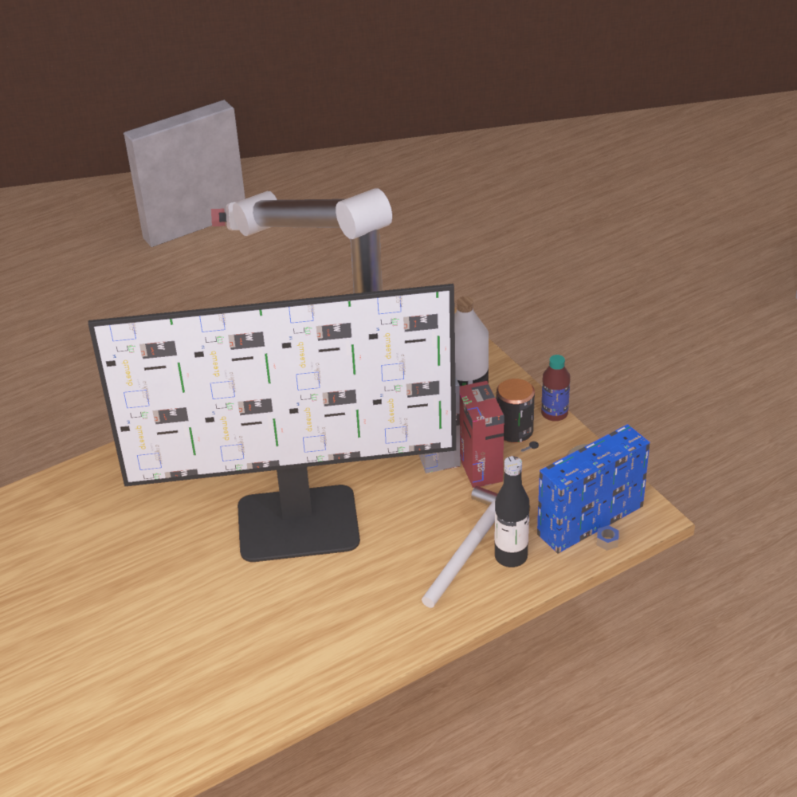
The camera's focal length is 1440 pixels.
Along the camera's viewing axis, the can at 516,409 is two hundred seventy-seven centimetres out.
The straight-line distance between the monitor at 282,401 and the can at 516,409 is fifty-one centimetres.
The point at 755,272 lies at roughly four hundred forty-six centimetres from the camera.
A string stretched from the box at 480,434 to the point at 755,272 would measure two hundred nine centimetres.
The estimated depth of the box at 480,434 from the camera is two hundred sixty-six centimetres.
